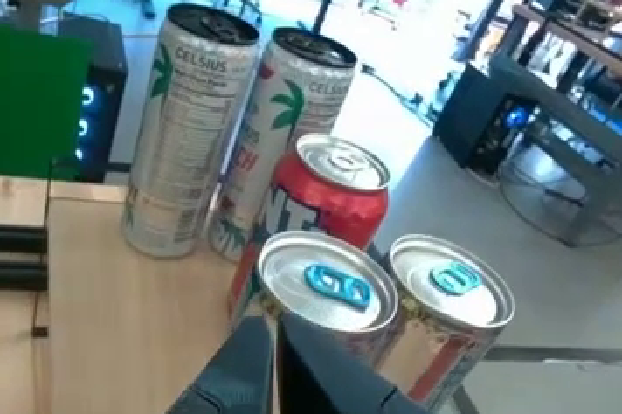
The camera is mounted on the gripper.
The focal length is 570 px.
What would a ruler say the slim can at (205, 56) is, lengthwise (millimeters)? Around 158 mm long.
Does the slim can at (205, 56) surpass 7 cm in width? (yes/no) no
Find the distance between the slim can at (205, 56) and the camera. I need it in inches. The depth is 11.9 in.
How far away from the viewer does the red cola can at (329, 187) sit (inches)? The depth is 11.3 in.
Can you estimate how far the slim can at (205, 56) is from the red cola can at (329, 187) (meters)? Looks like 0.097 m.
